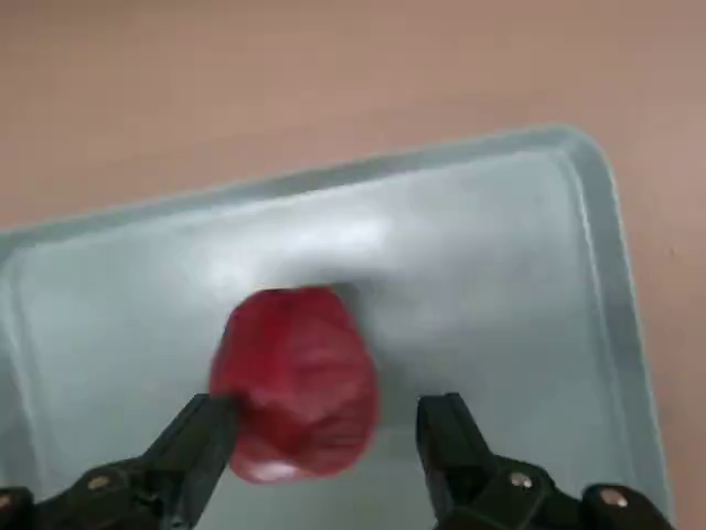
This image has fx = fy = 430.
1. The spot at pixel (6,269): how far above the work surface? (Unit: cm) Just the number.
0
